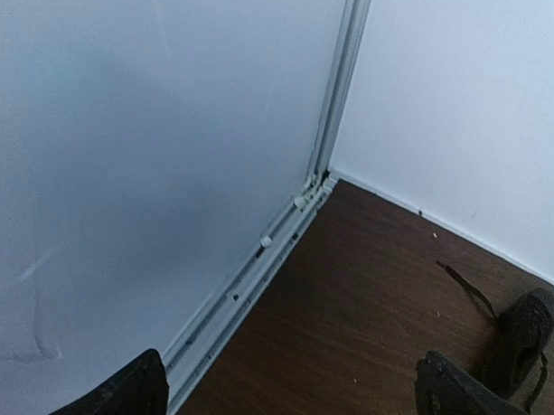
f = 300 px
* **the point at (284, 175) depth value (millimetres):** 454
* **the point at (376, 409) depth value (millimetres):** 279
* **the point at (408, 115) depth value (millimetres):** 457
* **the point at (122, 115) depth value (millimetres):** 153
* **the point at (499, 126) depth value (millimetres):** 379
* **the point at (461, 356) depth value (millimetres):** 326
